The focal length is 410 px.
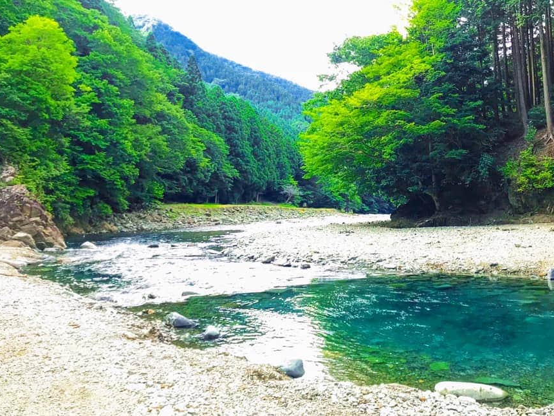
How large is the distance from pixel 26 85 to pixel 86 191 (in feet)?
23.5

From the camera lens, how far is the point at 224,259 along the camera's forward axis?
14.2 metres

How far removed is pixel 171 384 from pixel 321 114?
71.1 feet

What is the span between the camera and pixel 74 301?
26.9 ft

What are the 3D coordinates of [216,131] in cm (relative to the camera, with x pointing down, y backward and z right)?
(-1053, -5735, -827)

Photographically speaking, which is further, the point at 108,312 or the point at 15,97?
the point at 15,97

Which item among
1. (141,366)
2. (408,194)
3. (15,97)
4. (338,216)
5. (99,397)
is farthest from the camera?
(338,216)

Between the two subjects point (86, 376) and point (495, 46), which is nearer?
point (86, 376)

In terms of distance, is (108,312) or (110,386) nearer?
(110,386)

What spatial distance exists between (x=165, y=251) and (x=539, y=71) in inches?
1118

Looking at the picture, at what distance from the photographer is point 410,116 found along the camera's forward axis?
21306 millimetres

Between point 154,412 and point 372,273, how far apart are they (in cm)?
823

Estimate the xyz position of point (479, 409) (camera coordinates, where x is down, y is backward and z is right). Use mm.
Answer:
(1764, -3476, 1772)

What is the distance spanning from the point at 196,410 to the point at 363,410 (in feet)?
4.67

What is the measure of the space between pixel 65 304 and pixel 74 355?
123 inches

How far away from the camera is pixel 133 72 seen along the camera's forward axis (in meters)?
34.4

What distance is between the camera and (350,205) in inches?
2792

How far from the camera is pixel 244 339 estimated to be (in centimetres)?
622

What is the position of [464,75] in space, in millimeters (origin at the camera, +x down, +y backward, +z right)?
(-7284, -21856, 10267)

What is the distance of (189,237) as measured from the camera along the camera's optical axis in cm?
2305

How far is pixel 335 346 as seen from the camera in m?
5.87

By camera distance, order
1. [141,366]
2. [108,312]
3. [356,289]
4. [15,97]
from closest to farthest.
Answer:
[141,366] → [108,312] → [356,289] → [15,97]

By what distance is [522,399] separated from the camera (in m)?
3.97
